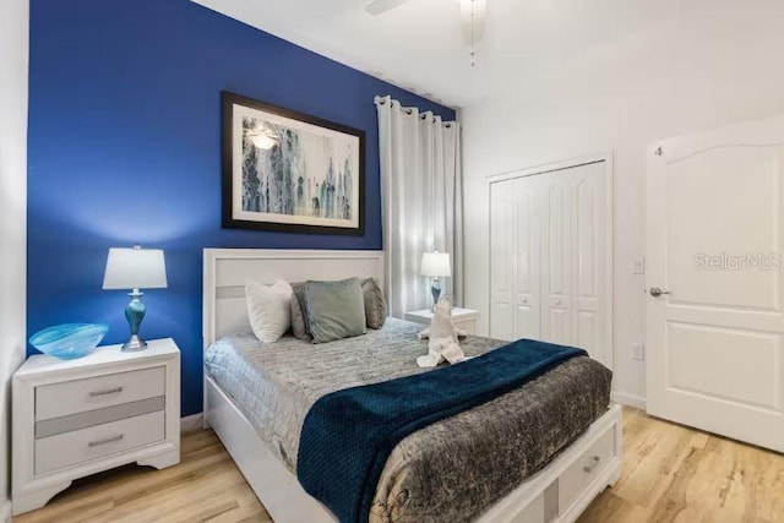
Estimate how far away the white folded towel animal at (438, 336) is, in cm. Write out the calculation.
Edges: (441, 297), (441, 363)
True span ≈ 33.9 cm
Apparent span = 363 − 297 = 66 px
Focal length ≈ 370 px
Depth = focal length × true span / apparent span = 370 × 33.9 / 66 = 190.0 cm
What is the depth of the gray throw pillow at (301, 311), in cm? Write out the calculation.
Edges: (295, 282), (302, 340)
True span ≈ 38.4 cm
Apparent span = √((302 − 295)² + (340 − 282)²) = 58 px
Depth = focal length × true span / apparent span = 370 × 38.4 / 58 = 245.0 cm
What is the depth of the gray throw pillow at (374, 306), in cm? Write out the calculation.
Edges: (371, 277), (377, 329)
True span ≈ 39.7 cm
Apparent span = √((377 − 371)² + (329 − 277)²) = 52 px
Depth = focal length × true span / apparent span = 370 × 39.7 / 52 = 282.5 cm
